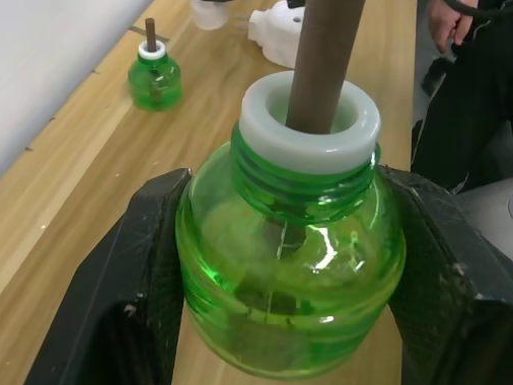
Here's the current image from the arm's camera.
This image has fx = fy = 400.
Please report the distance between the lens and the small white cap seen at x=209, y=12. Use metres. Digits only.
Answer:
0.298
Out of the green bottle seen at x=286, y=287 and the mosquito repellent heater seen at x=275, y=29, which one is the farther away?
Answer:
mosquito repellent heater
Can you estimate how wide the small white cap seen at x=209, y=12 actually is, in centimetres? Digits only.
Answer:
2.8
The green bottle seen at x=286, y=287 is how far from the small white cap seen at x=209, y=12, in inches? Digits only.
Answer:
10.4
